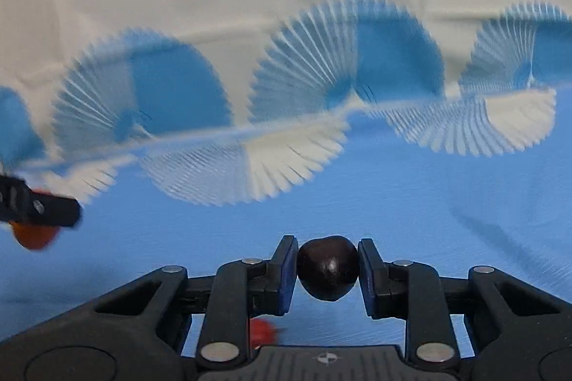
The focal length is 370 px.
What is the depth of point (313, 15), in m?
0.442
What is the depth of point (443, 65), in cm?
48.1
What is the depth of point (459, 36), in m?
0.469
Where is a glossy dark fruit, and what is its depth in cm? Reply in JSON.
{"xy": [327, 264], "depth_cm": 12.2}
